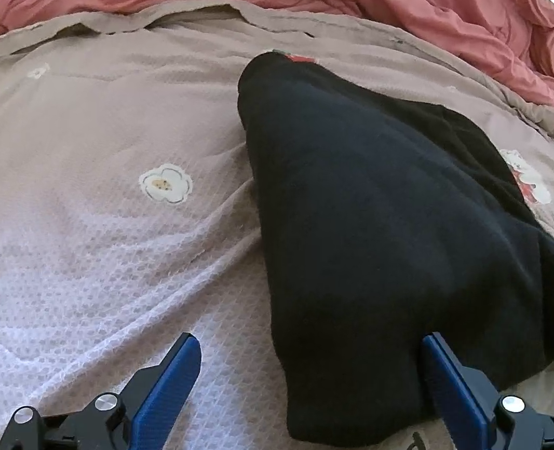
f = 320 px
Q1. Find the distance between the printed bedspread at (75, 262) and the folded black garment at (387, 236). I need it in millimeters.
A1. Around 152 millimeters, point to point.

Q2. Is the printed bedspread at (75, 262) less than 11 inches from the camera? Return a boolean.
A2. true

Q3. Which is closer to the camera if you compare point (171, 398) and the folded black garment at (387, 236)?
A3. Point (171, 398) is the nearer one.

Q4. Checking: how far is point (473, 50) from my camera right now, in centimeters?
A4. Somewhere near 44.1 centimeters.

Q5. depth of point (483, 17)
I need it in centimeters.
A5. It's roughly 46.6 centimeters from the lens.

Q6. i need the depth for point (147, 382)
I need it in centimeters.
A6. Point (147, 382) sits about 8.1 centimeters away.

